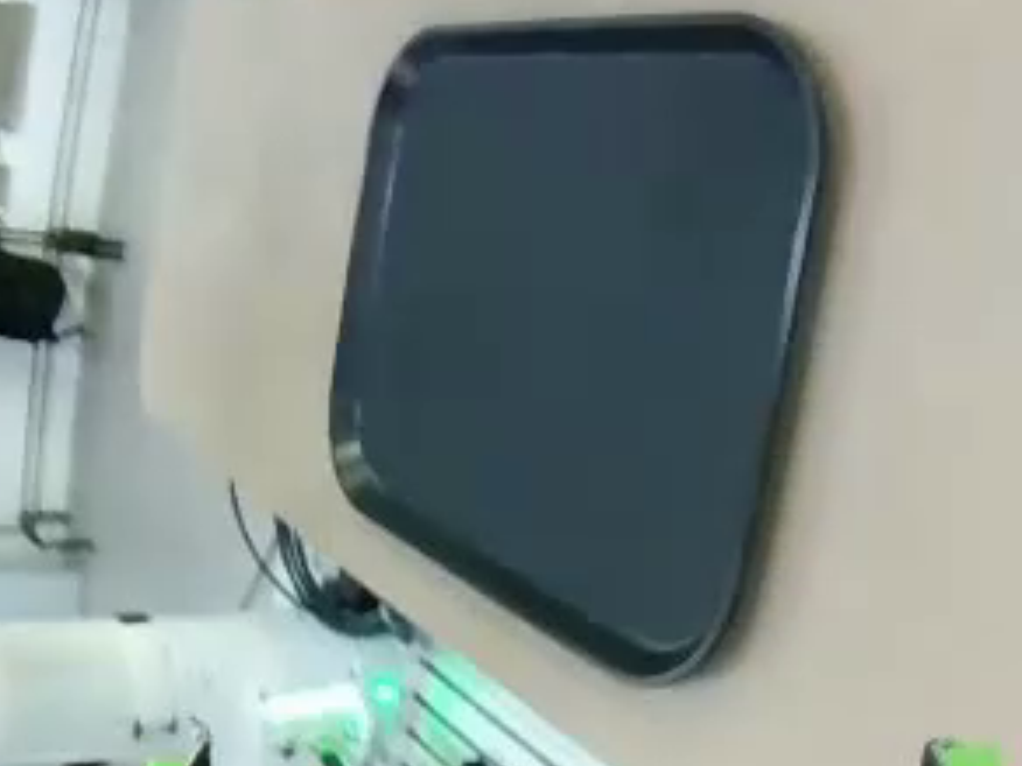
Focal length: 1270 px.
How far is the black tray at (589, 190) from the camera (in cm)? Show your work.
Real span ~ 26.6 cm
Edges: (522, 614), (621, 21)
Span in pixels = sqrt((621 - 522)**2 + (614 - 21)**2) = 601 px
Depth = focal length * real span / span in pixels = 1270 * 26.6 / 601 = 56.2 cm
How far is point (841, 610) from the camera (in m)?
0.43
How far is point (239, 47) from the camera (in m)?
0.91
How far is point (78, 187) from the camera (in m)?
4.14
